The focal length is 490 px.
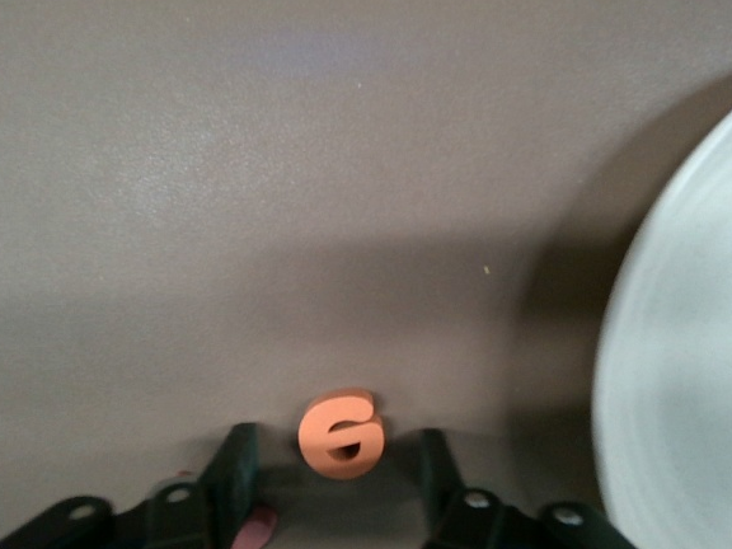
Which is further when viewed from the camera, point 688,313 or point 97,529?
point 688,313

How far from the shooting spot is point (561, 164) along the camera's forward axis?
14.1 cm

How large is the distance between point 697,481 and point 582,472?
0.106 feet

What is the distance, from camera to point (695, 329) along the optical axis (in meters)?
0.14

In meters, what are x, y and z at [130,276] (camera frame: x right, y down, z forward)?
(-0.072, 0.001, 0.150)

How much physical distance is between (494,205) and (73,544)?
0.427 ft

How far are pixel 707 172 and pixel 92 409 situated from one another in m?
0.19

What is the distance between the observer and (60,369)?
0.15 metres

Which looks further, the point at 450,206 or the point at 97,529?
the point at 450,206

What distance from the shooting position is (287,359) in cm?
15.1

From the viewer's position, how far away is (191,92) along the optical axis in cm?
14.3

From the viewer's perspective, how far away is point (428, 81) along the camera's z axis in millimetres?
140

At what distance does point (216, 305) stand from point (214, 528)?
61 millimetres

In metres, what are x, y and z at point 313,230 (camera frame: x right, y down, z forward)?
(-0.016, -0.013, 0.146)

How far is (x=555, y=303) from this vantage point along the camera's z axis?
0.476 ft

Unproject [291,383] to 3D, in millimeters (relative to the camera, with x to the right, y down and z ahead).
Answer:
(-23, 33, 152)

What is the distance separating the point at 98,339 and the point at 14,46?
8.9 cm

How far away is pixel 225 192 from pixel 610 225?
0.11 m

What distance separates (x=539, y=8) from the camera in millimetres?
137

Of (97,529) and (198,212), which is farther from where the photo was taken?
(198,212)

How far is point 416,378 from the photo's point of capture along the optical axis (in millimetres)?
150
